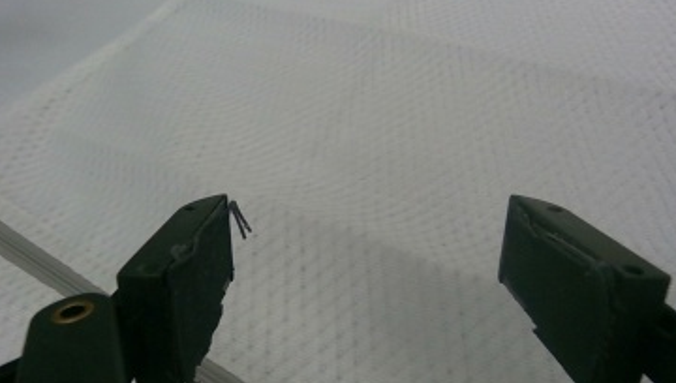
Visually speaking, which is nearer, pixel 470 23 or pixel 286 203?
pixel 286 203

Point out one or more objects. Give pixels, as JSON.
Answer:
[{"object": "pale ribbed band", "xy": [19, 241]}]

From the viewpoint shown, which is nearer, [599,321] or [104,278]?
[599,321]

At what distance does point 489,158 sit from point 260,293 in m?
0.129

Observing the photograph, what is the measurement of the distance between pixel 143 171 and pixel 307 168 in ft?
0.299

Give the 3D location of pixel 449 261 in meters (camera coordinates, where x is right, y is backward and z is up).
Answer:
(0.048, -0.174, -0.030)

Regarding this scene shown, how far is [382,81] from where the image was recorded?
0.818 feet

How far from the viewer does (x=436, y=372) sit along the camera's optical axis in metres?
0.149

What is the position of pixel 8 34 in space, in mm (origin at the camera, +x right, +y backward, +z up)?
(-271, -331, 129)

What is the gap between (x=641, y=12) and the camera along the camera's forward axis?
26.1 centimetres

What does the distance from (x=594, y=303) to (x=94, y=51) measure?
0.347 m

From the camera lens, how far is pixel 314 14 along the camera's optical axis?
303mm

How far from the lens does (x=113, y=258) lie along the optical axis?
0.191m

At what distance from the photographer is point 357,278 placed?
17.4 centimetres

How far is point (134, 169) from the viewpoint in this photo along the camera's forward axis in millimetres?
225

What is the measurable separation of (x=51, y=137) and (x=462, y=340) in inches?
10.17

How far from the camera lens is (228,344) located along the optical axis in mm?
159

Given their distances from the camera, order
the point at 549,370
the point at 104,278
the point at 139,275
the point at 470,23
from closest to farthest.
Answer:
the point at 139,275 < the point at 549,370 < the point at 104,278 < the point at 470,23
